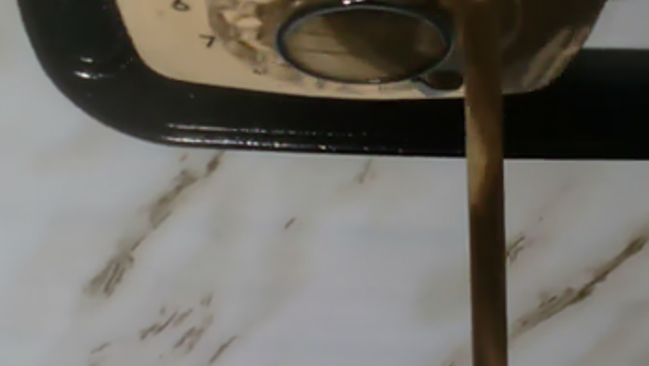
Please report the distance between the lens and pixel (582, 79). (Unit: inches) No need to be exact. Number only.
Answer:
12
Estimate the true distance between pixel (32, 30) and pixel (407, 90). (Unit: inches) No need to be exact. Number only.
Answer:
5
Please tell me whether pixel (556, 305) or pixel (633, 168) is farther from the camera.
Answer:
pixel (556, 305)
